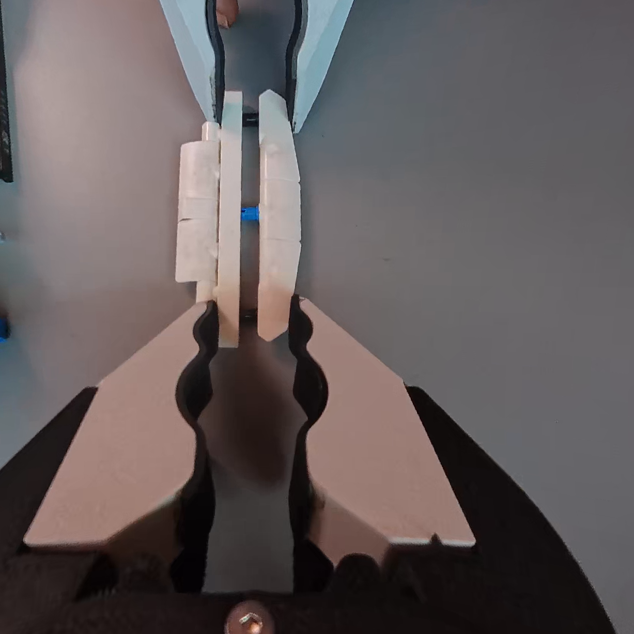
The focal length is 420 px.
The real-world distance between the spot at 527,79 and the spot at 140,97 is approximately 0.161m.
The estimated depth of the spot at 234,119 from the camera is 0.167m.
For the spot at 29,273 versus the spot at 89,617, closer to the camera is the spot at 89,617.
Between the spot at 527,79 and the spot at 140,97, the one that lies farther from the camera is the spot at 527,79.
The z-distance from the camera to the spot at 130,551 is 0.058m.
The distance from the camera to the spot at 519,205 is 0.181m.
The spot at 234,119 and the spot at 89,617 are 0.168m apart.
